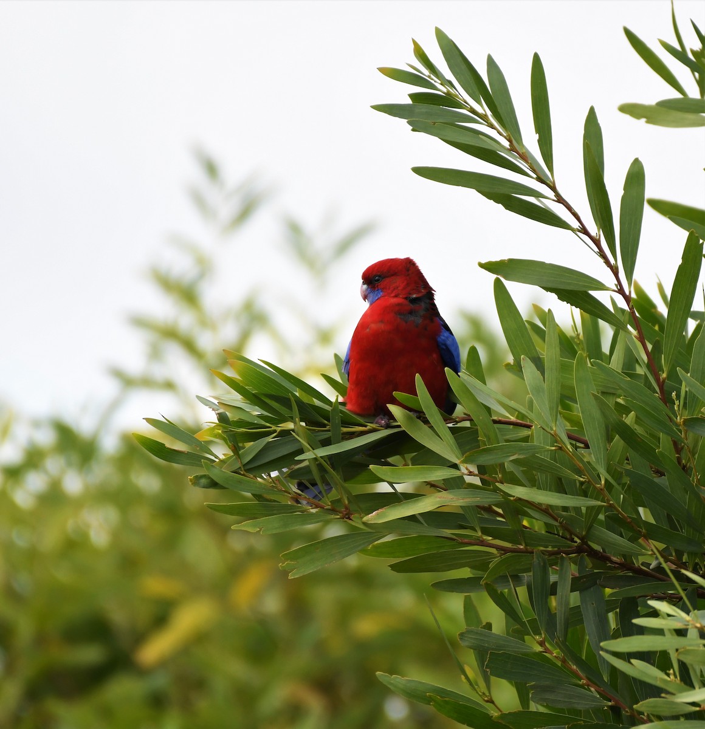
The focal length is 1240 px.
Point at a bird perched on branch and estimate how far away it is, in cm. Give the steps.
Pixel: (398, 341)
Opposite edges: (388, 423), (404, 258)
Size in the image = √((404 − 388)² + (423 − 258)²) = 166 px
True size ≈ 17.4 cm
Depth = focal length × true size / size in the image = 1240 × 17.4 / 166 = 130.0 cm
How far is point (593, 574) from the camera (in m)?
0.98
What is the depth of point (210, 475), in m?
1.00
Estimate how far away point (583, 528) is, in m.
0.97
